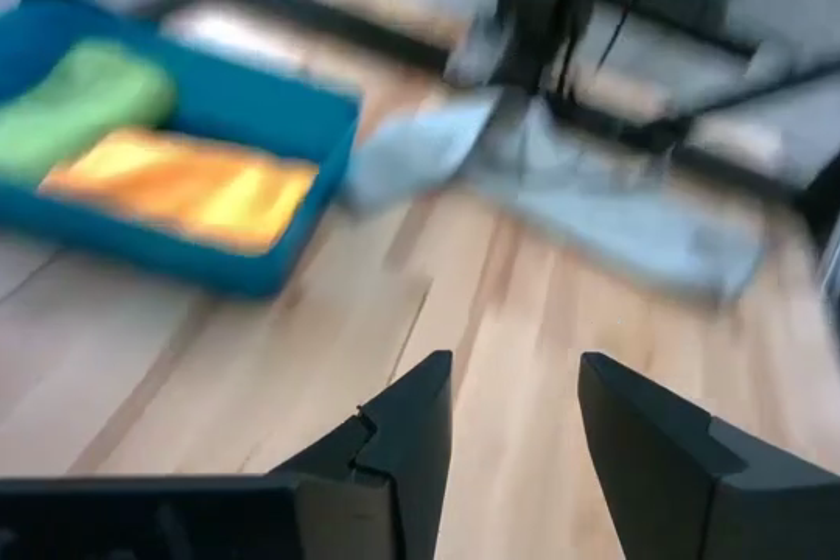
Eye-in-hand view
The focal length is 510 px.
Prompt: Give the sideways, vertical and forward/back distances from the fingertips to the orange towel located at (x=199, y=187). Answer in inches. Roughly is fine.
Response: left by 8, up by 0, forward by 10

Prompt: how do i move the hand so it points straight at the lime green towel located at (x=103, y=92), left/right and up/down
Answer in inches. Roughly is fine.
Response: left by 11, up by 2

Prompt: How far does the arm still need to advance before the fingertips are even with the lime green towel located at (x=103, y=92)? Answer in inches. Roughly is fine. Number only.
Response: 11

